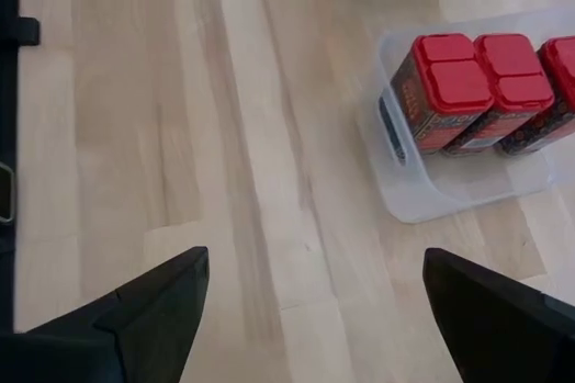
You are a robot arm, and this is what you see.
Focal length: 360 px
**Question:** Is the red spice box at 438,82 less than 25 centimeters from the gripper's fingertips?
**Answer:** yes

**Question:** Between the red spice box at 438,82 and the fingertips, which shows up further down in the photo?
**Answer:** the fingertips

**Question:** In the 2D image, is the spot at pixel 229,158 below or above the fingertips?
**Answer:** above

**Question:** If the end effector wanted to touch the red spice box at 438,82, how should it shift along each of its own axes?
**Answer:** right by 9.7 centimeters, then up by 4.4 centimeters, then forward by 15.9 centimeters

